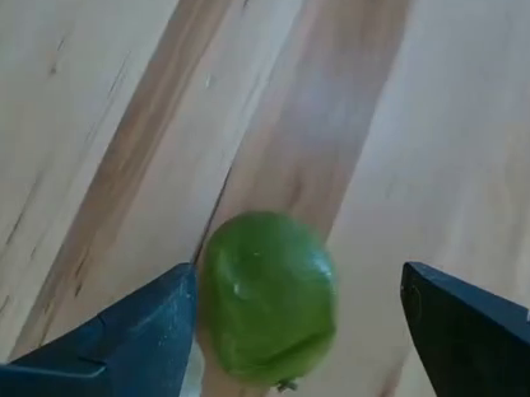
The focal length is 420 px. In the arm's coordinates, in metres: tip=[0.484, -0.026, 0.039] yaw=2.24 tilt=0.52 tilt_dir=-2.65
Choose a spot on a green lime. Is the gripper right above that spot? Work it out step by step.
Green lime: pixel (266, 278)
Going straight down, the gripper lands at: (304, 280)
Error right in the image ≈ -0.011 m
Error up in the image ≈ 0.001 m
Image right, in the arm's axes = (cos(yaw), sin(yaw)) = (cos(2.24), sin(2.24)) = (-0.620, 0.784)
Image up, in the arm's axes = (-sin(yaw), cos(yaw)) = (-0.784, -0.620)
Move = error right × image right + error up × image up = -0.011 × (-0.620, 0.784) + 0.001 × (-0.784, -0.620) = (0.006, -0.009) m
Goal = tip + move = (0.484, -0.026) + (0.006, -0.009) = (0.490, -0.035) m
Length of the move = √(0.006² + (-0.009)²) = 0.011 m
Lined up (within 0.02 m)? 0.011 < 0.02, so yes
